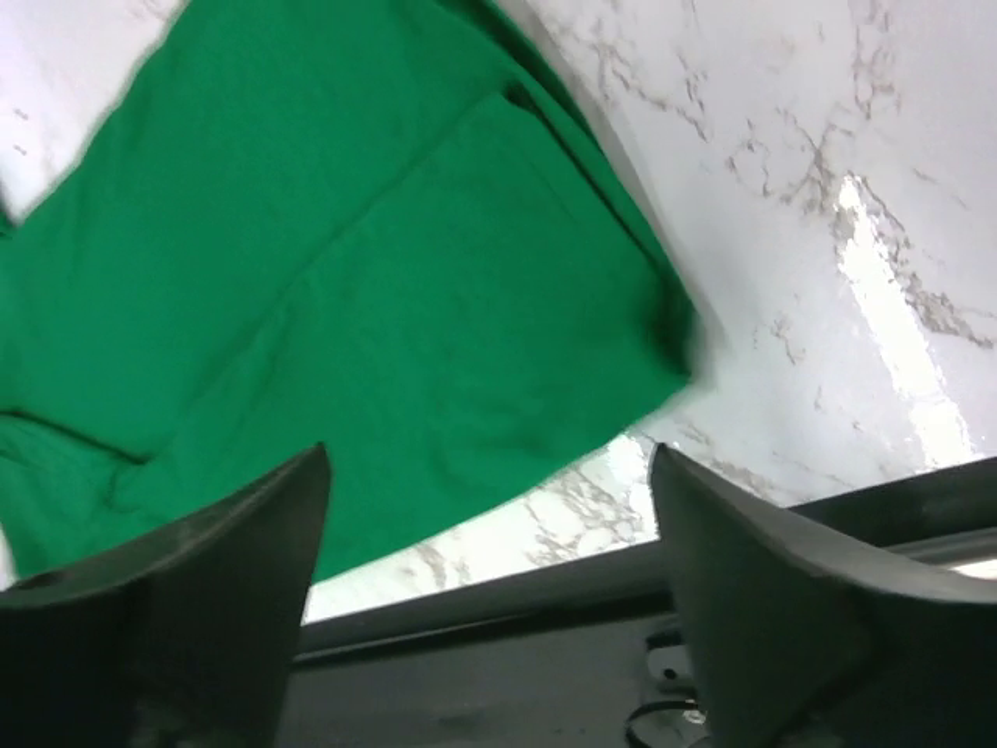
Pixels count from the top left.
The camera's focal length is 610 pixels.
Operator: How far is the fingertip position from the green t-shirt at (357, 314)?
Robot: 7.0 inches
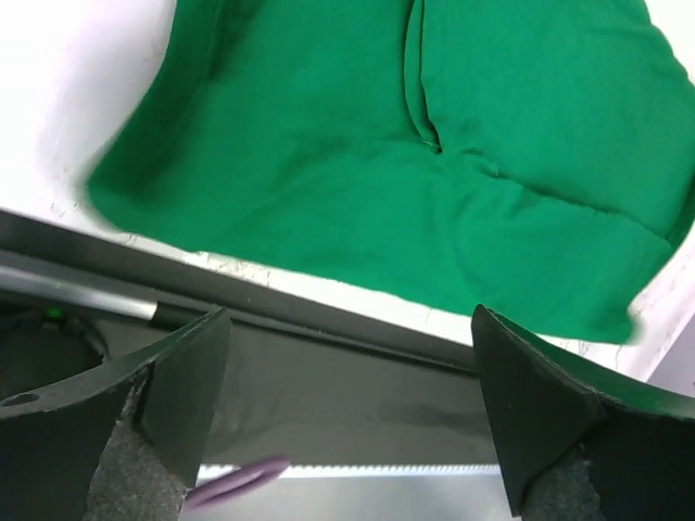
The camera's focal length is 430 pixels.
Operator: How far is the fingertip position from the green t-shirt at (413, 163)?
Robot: 6.5 inches
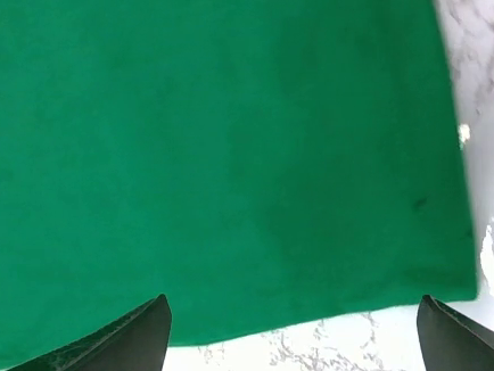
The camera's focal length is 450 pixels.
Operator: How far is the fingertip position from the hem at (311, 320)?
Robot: 2.2 inches
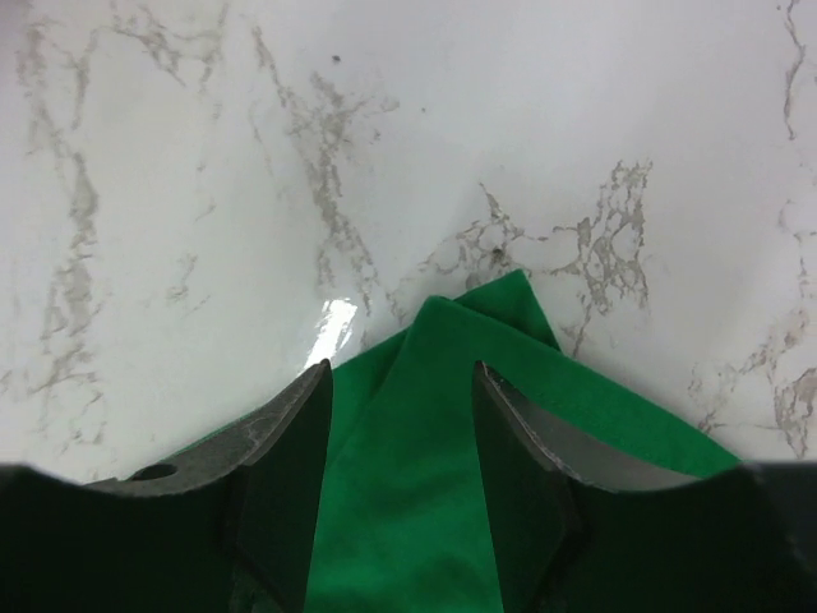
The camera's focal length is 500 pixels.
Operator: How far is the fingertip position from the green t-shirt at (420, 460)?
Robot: 1.4 inches
